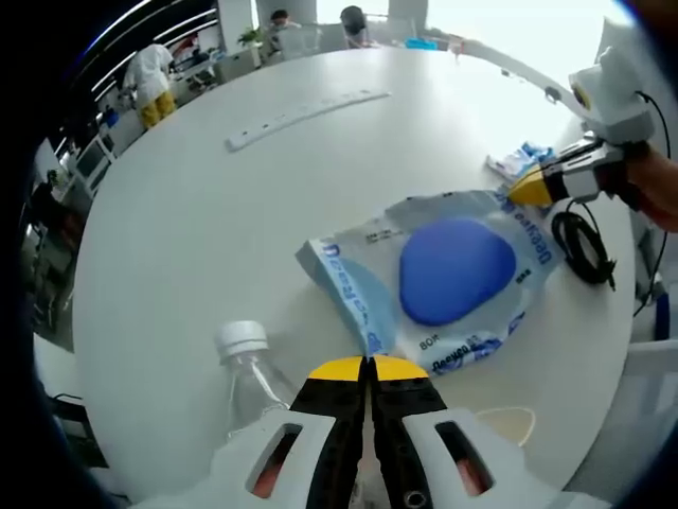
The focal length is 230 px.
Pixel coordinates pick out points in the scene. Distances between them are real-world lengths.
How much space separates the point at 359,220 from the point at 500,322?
0.142 meters

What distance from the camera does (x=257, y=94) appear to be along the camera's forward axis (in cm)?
36.4

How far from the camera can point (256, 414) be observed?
0.116 m

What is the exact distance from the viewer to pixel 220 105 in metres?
0.361

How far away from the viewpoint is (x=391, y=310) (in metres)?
0.141

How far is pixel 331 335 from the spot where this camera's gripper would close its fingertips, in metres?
0.028

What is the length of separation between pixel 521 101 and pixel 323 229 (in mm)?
809

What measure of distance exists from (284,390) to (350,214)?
149 millimetres

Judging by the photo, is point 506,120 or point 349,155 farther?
point 506,120

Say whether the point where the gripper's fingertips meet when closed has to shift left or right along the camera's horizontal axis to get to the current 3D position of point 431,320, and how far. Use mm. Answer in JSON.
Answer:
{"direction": "right", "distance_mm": 48}

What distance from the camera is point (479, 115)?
0.321 m

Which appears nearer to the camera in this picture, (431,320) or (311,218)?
(431,320)

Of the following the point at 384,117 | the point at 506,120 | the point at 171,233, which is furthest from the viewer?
the point at 506,120

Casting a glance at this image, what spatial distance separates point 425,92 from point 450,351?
470 millimetres

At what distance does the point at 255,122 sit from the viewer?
28.7cm

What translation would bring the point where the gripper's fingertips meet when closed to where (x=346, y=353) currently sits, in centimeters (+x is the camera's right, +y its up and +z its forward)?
(-0.7, -1.0, 1.6)

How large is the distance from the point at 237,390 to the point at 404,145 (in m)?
0.298

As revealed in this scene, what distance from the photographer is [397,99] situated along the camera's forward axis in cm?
32.5

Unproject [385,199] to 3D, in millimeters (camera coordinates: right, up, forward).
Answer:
(22, 57, 202)

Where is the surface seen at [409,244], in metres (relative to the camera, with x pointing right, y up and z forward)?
(0.035, 0.012, 0.159)

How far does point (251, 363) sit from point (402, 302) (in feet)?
0.323

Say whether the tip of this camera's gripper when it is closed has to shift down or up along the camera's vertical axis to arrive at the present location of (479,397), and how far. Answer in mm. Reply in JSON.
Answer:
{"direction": "down", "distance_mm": 46}

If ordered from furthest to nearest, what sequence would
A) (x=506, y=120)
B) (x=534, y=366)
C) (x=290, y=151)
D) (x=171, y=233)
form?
(x=506, y=120) > (x=290, y=151) > (x=171, y=233) > (x=534, y=366)

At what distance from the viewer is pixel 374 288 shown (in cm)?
14.5

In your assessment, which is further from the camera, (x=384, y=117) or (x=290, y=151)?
(x=384, y=117)

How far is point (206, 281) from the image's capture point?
0.528 feet

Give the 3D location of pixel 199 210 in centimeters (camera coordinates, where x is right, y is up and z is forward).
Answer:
(-18.0, 5.7, 19.9)
